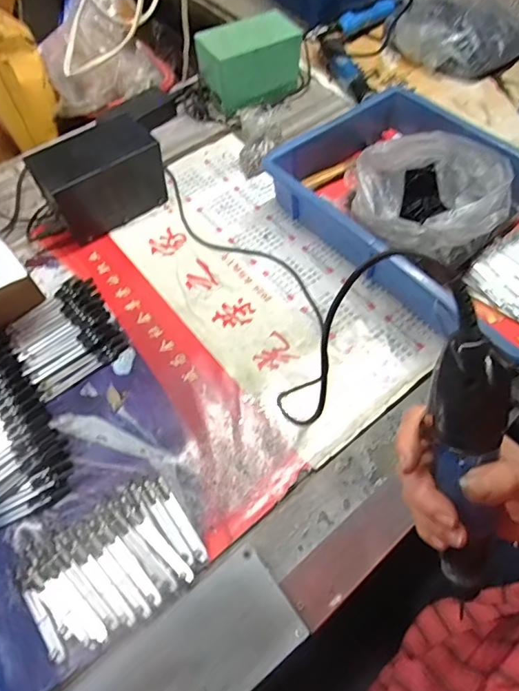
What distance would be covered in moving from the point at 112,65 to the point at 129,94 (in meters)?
0.047

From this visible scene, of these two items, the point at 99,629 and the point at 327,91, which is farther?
the point at 327,91

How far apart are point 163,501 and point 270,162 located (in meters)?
0.453

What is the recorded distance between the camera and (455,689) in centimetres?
33.5

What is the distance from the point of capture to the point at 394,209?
0.595 meters

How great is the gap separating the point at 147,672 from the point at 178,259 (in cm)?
47.4

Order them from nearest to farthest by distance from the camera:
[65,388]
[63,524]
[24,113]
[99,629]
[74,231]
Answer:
[99,629] < [63,524] < [65,388] < [74,231] < [24,113]

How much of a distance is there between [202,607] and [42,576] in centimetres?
15.4

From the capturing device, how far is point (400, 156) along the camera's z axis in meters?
0.607

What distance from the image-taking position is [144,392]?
555 mm

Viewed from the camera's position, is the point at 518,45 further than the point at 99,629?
Yes

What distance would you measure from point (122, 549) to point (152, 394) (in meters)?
0.169

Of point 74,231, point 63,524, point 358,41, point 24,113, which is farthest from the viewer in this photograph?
point 358,41

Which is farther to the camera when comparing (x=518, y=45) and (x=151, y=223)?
(x=518, y=45)

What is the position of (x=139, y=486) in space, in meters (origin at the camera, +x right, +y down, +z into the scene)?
(-0.124, 0.146, 0.494)

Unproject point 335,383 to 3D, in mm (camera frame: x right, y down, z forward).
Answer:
(89, 44, 533)

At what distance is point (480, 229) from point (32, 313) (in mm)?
566

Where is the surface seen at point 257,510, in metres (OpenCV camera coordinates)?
(-0.001, 0.168, 0.474)

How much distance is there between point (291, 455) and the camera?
500 mm

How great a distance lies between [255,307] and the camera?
609 mm

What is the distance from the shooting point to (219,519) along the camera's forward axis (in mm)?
472

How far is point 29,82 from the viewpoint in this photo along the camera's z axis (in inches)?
28.96

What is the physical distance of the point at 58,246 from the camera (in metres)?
0.671
